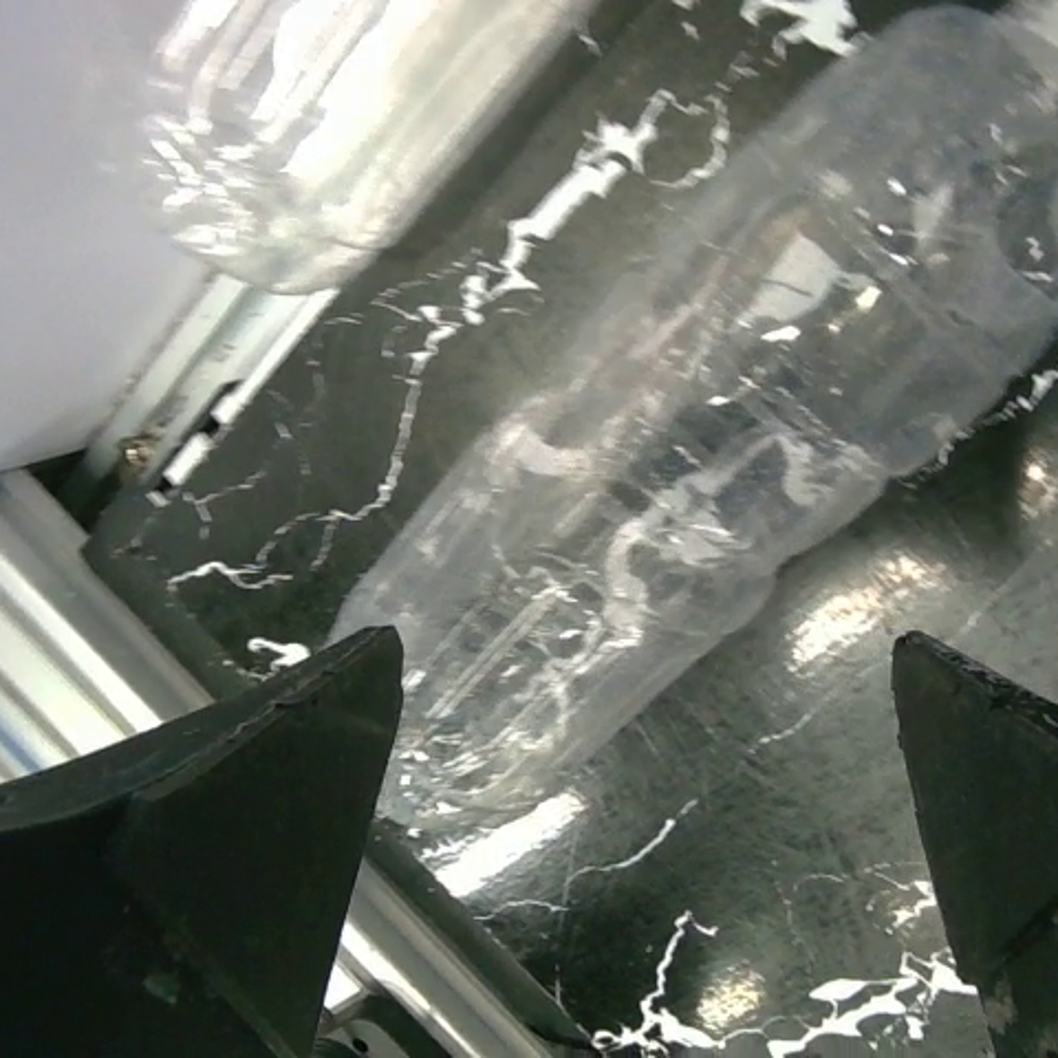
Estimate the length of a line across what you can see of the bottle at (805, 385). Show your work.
Actual size: about 7.3 cm
Edge pixels: (658, 242), (897, 474)
Size in the image = sqrt((897 - 658)^2 + (474 - 242)^2) = 333 px
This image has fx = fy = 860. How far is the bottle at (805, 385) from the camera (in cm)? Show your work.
Depth = focal length * actual size / size in the image = 860 * 7.3 / 333 = 18.9 cm
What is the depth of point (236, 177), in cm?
15.3
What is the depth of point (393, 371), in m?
0.212
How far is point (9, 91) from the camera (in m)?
0.159
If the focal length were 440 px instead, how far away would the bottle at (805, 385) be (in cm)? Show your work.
Depth = focal length * actual size / size in the image = 440 * 7.3 / 333 = 9.6 cm
